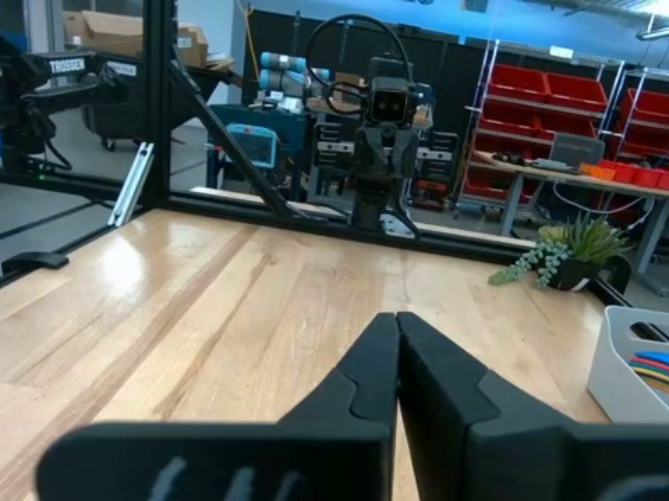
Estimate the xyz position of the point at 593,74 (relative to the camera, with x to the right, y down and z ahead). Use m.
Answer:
(2.197, -1.497, 3.755)

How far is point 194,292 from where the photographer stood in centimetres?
50.5

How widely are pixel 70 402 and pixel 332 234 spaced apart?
1.601 feet

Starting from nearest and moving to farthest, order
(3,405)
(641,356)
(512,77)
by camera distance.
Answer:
(3,405) < (641,356) < (512,77)

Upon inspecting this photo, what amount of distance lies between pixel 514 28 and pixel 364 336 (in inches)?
176.72

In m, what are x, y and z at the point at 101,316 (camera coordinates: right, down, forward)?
(-0.221, 0.063, 0.433)

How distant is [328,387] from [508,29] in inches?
176.83

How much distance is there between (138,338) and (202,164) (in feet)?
9.415

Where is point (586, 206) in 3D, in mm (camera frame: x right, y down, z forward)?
(1914, -333, 3365)

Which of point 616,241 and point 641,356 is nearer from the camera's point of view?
point 641,356

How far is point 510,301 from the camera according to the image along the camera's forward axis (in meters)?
0.609

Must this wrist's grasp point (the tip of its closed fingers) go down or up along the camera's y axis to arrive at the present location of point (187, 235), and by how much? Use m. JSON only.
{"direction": "up", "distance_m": 0.041}

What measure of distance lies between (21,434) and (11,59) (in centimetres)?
62.1

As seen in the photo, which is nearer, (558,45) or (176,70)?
(176,70)

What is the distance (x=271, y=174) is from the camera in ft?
8.695

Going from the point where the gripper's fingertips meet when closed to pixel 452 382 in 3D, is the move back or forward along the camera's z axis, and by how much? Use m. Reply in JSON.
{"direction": "back", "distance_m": 0.039}

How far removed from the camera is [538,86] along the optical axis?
3.721 metres

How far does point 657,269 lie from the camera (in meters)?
3.519

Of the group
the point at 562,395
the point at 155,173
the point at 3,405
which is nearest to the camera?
the point at 3,405

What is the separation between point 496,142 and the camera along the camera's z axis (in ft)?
12.408

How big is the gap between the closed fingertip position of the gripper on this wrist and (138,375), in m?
0.316

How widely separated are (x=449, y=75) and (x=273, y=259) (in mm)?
3727

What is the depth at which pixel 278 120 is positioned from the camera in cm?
264.0

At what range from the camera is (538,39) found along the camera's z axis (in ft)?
12.558

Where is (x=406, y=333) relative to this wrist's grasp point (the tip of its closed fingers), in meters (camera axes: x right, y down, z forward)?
(0.001, -0.003, -0.018)

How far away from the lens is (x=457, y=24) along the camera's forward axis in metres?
3.873
